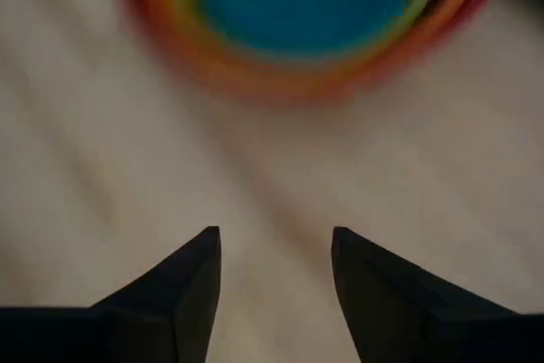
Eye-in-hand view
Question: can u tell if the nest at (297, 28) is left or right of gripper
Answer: Right.

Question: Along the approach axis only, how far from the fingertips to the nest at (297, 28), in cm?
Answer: 16.6 cm.

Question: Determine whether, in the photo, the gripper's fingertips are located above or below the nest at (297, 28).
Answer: Below.

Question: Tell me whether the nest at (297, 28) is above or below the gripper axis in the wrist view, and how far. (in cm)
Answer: Up by 7.8 cm.

